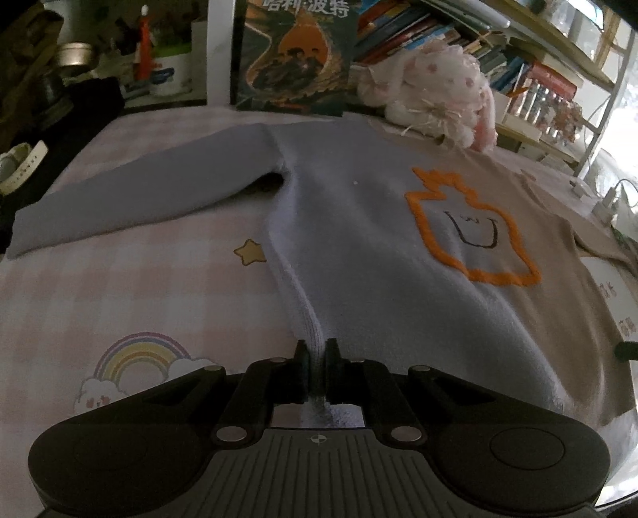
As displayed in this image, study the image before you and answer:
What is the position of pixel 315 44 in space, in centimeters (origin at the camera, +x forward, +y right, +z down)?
(33.0, -0.7, -32.9)

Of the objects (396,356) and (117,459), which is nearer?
(117,459)

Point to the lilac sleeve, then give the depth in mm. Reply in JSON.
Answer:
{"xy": [139, 191], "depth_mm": 241}

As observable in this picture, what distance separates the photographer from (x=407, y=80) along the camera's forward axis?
1.246 ft

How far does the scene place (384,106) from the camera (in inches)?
16.52

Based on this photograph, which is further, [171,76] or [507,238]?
[171,76]

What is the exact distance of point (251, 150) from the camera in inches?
11.26

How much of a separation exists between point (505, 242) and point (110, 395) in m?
0.351

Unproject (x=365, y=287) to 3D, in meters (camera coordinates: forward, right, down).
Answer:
(0.191, 0.029, 0.008)

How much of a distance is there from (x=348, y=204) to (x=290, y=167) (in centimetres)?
6.6

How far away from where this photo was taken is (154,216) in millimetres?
221

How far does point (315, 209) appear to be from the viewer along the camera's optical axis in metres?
0.238

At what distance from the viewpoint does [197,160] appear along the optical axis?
28.0 centimetres

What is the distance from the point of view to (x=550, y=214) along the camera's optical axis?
0.323 m

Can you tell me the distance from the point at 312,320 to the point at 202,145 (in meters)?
0.254

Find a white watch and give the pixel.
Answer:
(20, 167)

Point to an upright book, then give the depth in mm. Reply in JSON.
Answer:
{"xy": [295, 55], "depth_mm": 342}

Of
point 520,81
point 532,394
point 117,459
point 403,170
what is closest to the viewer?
point 117,459

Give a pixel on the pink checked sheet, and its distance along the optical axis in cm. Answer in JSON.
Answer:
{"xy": [139, 279], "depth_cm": 18.2}

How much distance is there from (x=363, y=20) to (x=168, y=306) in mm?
539

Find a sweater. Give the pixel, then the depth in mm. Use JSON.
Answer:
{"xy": [359, 238], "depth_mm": 222}

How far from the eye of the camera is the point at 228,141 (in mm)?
300

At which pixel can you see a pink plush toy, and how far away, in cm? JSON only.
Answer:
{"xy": [434, 92], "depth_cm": 37.3}
